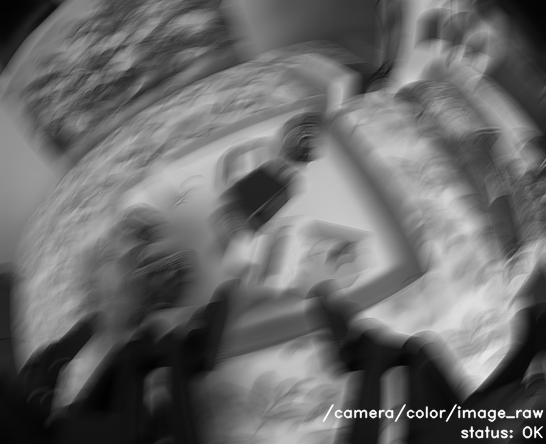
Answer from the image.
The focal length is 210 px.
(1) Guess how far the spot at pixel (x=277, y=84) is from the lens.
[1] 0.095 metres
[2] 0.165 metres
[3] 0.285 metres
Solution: [3] 0.285 metres
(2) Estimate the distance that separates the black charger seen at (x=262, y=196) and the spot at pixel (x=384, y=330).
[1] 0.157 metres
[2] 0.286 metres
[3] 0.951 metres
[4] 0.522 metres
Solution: [1] 0.157 metres
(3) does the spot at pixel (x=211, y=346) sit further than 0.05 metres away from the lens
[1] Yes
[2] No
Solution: [1] Yes
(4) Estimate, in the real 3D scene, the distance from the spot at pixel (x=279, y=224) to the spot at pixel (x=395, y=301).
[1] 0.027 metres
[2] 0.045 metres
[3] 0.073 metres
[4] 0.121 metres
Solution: [4] 0.121 metres
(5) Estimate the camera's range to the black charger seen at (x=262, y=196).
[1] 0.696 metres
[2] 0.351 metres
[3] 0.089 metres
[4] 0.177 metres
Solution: [4] 0.177 metres
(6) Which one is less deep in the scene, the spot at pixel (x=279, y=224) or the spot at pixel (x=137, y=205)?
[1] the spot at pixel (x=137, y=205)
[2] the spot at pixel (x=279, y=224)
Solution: [2] the spot at pixel (x=279, y=224)
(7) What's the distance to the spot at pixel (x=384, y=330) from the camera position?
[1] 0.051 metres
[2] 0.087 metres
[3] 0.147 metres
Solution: [3] 0.147 metres
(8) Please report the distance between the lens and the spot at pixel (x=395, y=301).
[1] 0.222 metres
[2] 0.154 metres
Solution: [2] 0.154 metres
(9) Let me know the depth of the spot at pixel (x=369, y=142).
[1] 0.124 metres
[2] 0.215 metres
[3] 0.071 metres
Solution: [2] 0.215 metres
